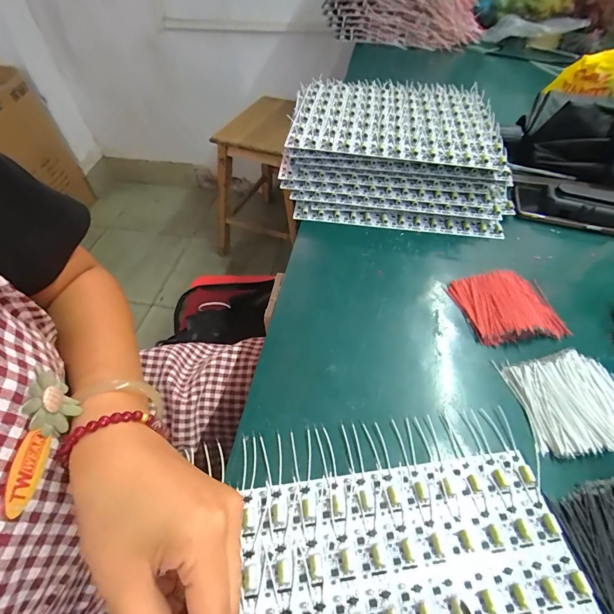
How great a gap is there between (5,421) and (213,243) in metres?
1.366

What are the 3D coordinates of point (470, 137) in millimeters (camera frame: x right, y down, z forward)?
(230, -239, 488)

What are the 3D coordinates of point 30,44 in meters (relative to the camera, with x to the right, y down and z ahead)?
(-1.050, -0.999, 1.316)

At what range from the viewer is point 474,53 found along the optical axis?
0.929 meters

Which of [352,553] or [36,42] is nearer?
[352,553]

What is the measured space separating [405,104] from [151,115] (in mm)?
1418

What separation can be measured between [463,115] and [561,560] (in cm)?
55.3

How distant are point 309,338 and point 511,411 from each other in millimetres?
203

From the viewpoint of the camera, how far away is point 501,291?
387 millimetres

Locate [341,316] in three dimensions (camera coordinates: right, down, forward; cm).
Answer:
(3.9, 1.1, 38.7)

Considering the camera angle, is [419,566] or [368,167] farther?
[368,167]

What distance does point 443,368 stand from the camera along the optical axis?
35.0 centimetres

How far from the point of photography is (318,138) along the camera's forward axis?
18.73 inches

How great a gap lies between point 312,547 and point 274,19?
138.1 centimetres

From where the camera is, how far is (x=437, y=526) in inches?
10.29

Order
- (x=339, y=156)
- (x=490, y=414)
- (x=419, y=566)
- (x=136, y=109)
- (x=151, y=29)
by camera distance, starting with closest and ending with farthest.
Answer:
(x=419, y=566) < (x=490, y=414) < (x=339, y=156) < (x=151, y=29) < (x=136, y=109)

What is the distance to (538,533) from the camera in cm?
26.0

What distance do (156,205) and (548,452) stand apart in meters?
1.776

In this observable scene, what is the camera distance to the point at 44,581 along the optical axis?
0.194 metres

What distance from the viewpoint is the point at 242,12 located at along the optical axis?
114.7 cm

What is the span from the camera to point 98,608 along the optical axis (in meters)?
0.270

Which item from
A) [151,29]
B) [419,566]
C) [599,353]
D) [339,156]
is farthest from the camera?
[151,29]

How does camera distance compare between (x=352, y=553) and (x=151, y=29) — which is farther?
(x=151, y=29)
